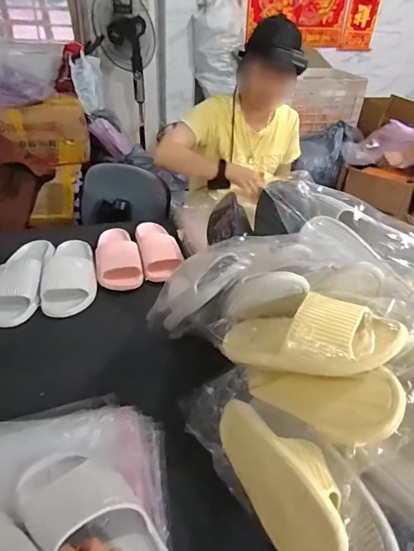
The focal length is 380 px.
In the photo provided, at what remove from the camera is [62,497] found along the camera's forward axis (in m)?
0.447

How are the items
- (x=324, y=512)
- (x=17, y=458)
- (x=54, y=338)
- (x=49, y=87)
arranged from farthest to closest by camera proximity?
(x=49, y=87) → (x=54, y=338) → (x=17, y=458) → (x=324, y=512)

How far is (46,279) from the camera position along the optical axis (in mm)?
838

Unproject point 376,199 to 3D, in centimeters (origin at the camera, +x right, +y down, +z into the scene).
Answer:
(88.1, -39.7, 197.4)

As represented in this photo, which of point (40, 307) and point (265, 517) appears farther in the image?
point (40, 307)

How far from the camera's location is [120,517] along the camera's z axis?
465 millimetres

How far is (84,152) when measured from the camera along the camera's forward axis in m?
2.494

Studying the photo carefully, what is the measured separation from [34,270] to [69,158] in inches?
71.48

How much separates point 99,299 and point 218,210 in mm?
339

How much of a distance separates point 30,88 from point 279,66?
1.660 meters

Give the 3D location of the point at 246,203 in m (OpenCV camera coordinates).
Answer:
(0.119, -0.219, 1.161)

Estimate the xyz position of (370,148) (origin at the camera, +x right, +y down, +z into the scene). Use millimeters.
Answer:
(891, -692, 2058)

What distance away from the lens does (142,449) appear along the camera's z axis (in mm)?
545

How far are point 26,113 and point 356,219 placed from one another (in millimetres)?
2129

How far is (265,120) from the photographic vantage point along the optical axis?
124.0 centimetres

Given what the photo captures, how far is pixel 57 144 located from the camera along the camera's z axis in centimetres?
234.5

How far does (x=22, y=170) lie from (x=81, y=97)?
1382mm

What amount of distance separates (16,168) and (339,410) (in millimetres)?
1361

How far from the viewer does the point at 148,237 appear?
985mm

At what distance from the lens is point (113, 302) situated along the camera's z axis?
85.8 centimetres

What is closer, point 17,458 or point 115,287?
point 17,458

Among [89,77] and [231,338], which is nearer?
[231,338]

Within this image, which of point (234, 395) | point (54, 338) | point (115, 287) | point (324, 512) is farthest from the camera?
point (115, 287)
